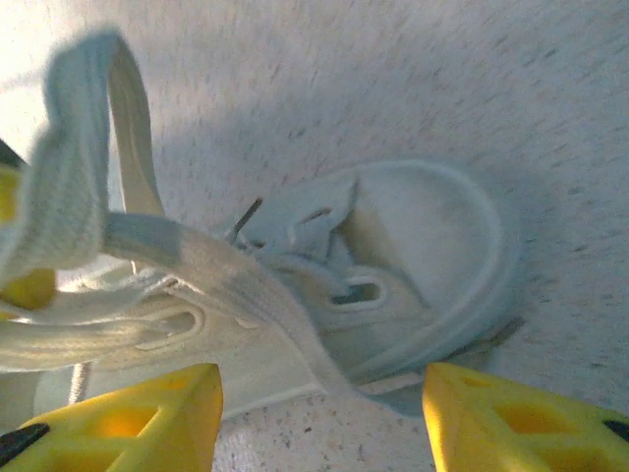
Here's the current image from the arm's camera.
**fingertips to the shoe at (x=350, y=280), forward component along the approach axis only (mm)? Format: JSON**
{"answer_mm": 48}

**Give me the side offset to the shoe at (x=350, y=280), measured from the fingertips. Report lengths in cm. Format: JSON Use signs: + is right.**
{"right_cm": 1.1}

